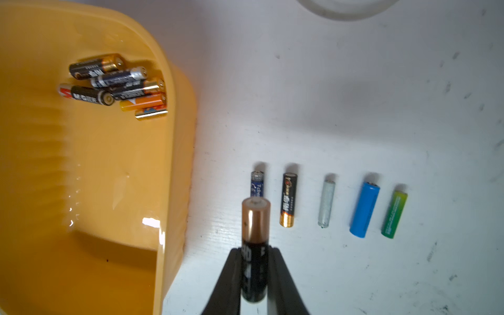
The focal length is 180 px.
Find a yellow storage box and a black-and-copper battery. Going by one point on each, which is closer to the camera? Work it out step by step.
Yellow storage box: pixel (95, 169), depth ≈ 19.2 cm
Black-and-copper battery: pixel (256, 206), depth ≈ 8.1 cm
Comparison: 8.1 < 19.2
Closer to the camera: black-and-copper battery
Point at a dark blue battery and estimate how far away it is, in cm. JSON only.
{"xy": [258, 175], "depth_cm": 17.0}
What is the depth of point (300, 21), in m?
0.157
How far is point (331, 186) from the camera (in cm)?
16.7
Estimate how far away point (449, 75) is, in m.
0.153
